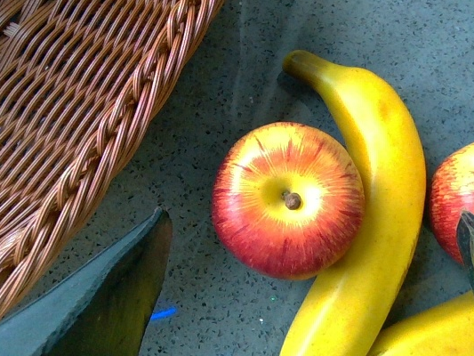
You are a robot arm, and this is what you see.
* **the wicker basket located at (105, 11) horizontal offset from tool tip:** Left 11 cm.
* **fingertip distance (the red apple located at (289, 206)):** 5 cm.
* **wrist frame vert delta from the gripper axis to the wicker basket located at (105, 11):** Up 4 cm.
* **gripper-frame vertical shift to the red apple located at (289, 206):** Down 3 cm.
